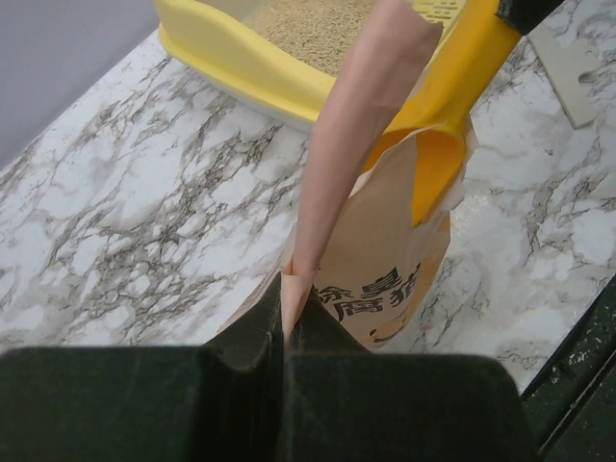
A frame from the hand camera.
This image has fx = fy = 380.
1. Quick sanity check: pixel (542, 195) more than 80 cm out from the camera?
Nope
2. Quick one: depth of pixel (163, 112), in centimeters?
About 53.9 cm
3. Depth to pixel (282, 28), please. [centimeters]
About 52.6 cm
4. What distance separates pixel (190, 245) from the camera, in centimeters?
About 44.3 cm
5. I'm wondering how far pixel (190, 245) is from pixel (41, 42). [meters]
About 0.387 m
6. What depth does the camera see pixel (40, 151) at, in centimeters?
About 57.1 cm
